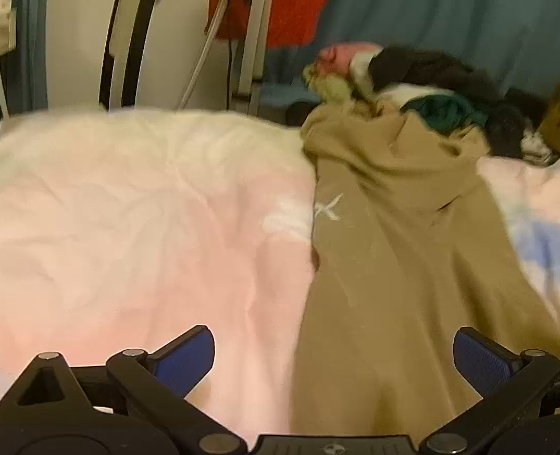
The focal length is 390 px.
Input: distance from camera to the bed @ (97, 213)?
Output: 33.1 centimetres
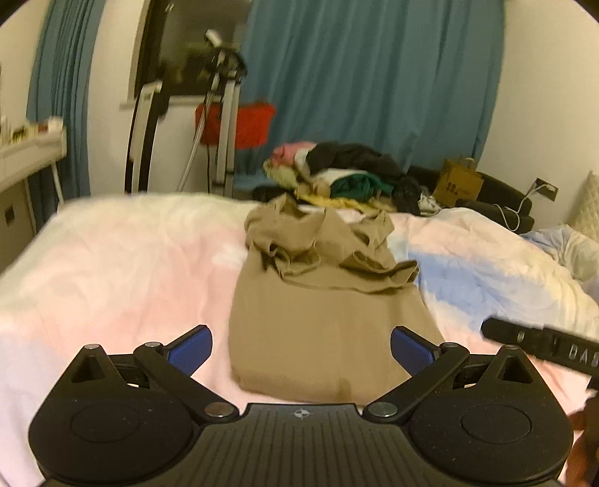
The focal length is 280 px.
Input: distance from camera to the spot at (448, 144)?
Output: 163.8 centimetres
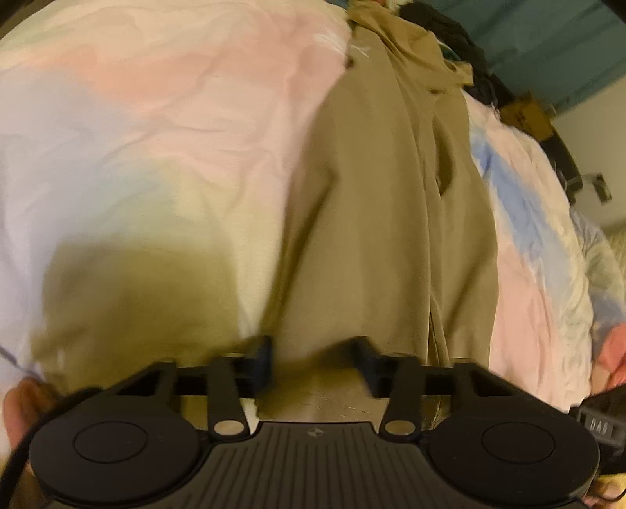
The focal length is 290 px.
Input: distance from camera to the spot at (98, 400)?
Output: 5.8 centimetres
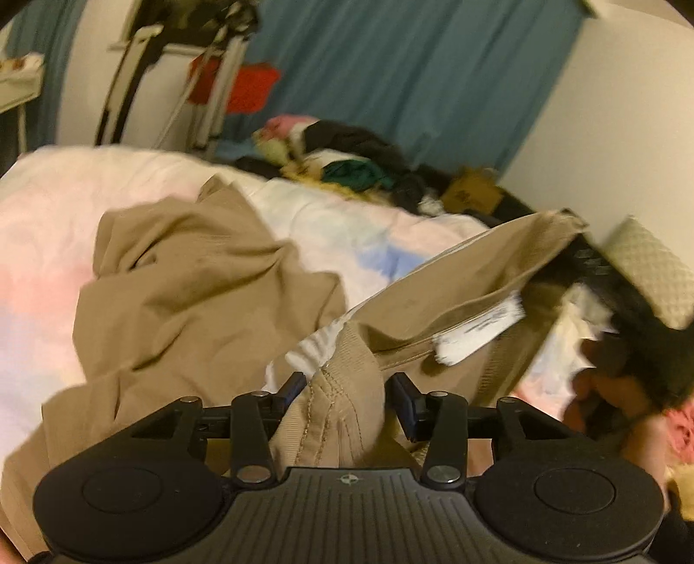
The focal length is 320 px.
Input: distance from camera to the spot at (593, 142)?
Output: 129.6 centimetres
